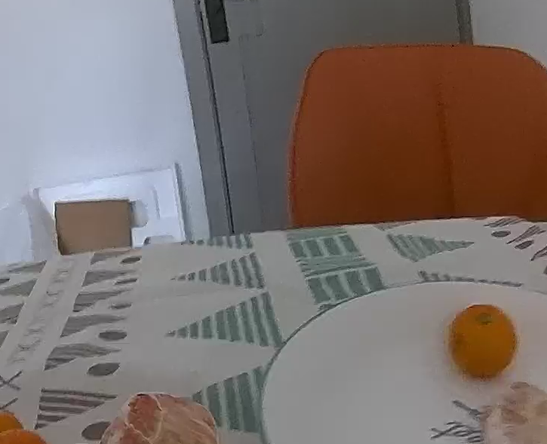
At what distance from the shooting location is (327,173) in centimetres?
69.5

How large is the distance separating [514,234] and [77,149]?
56.89 inches

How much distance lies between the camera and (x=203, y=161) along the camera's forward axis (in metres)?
1.685

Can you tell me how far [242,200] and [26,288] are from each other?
1.284 metres

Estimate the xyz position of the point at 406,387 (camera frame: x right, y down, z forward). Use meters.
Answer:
(0.071, 0.082, 0.278)

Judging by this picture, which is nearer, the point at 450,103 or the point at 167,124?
the point at 450,103

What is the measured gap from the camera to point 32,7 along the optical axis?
4.926ft

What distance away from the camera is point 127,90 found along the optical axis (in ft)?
5.279

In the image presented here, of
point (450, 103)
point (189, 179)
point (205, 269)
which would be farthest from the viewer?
point (189, 179)

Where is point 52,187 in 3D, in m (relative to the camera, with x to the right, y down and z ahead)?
(-0.682, -0.123, 1.671)

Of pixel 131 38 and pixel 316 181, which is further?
pixel 131 38

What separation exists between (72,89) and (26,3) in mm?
312

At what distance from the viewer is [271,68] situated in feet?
5.301

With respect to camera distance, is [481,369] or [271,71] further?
[271,71]

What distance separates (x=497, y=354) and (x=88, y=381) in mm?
229

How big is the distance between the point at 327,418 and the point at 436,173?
578 mm

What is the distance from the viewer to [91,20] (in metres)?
1.535

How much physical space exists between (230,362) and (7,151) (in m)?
1.565

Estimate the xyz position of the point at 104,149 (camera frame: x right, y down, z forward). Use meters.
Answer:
(-0.503, -0.230, 1.656)

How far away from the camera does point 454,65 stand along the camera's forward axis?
2.528 feet

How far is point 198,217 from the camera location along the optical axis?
174.5 centimetres

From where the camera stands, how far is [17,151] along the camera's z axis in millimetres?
1633

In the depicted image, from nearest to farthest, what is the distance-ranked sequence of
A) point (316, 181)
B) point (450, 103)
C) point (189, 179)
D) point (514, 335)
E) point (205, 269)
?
1. point (514, 335)
2. point (205, 269)
3. point (316, 181)
4. point (450, 103)
5. point (189, 179)
